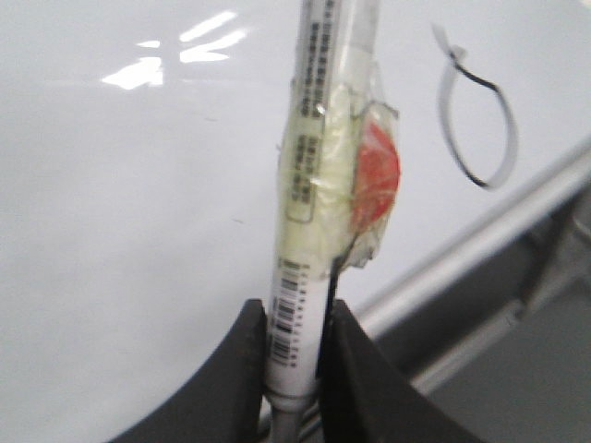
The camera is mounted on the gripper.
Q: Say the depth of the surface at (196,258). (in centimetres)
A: around 20.5 centimetres
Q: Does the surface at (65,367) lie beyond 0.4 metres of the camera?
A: no
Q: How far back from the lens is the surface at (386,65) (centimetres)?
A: around 22.7 centimetres
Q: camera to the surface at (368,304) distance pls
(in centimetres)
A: around 24.8 centimetres
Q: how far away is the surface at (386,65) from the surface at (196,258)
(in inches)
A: around 5.2 inches
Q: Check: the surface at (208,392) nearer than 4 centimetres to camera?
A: no
